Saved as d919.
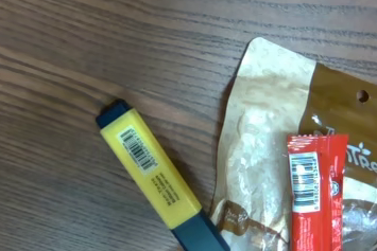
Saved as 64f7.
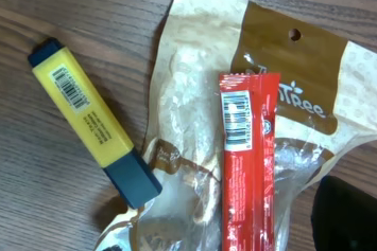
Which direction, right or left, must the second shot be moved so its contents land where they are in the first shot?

Right.

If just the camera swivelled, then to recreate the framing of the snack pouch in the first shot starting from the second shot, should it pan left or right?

Left.

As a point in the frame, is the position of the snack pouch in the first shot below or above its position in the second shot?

Below.

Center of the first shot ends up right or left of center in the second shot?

Left.

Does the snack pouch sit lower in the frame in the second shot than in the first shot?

No.

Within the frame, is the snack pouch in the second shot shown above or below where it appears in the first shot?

Above.

